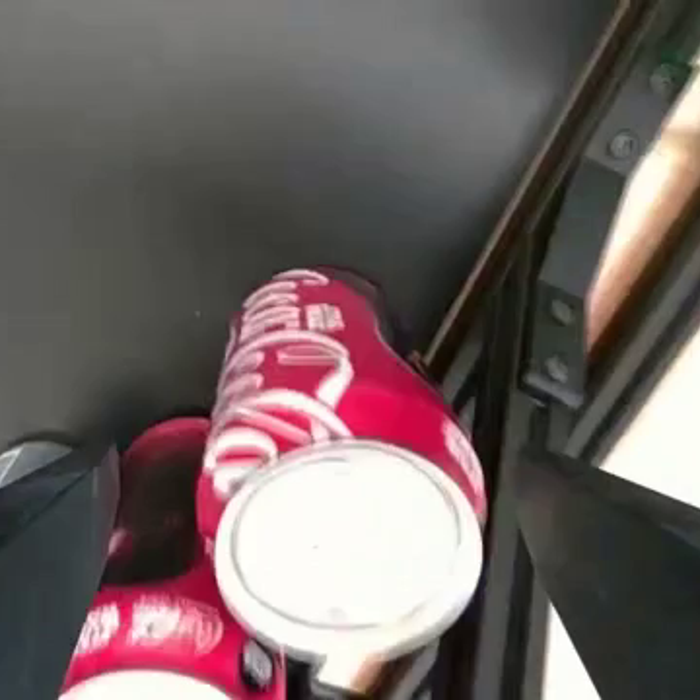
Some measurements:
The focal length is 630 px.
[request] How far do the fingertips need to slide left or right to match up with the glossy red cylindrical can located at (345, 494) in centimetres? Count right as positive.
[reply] 0.7
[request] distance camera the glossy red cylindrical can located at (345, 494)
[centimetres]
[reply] 12.9
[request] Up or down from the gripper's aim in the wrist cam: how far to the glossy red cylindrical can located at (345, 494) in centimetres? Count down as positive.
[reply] 1.6
